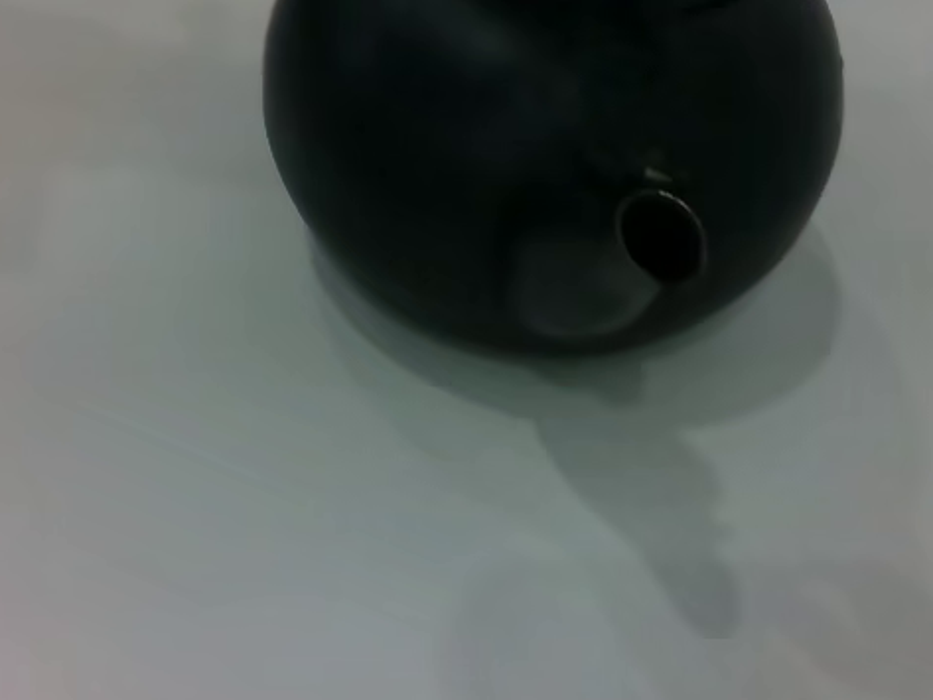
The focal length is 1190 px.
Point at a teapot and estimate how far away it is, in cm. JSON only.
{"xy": [555, 101], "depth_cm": 21.1}
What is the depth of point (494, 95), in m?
0.213
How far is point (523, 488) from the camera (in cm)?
24.7
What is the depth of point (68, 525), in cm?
22.6
